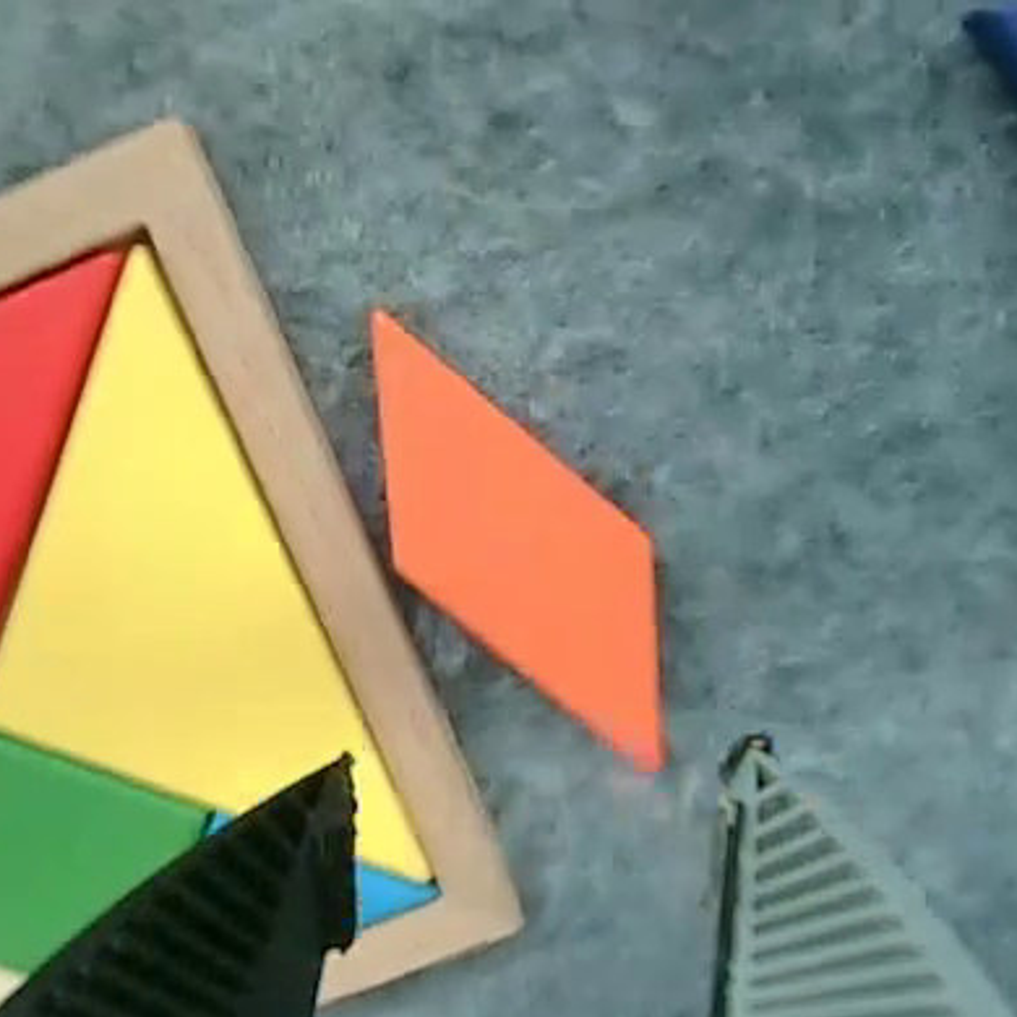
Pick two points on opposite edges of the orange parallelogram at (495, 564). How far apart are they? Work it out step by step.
Actual span ≈ 2.6 cm
Edges: (452, 617), (574, 471)
Span in pixels = √((574 − 452)² + (617 − 471)²) = 190 px
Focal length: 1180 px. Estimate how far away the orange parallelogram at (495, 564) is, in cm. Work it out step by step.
Distance from the camera = focal length × actual span / span in pixels = 1180 × 2.6 / 190 = 16.1 cm
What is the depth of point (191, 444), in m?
0.154
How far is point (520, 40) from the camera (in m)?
0.150
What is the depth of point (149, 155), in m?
0.147
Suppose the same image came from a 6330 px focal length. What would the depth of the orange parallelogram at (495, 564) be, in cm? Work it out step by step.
Distance from the camera = focal length × actual span / span in pixels = 6330 × 2.6 / 190 = 86.6 cm
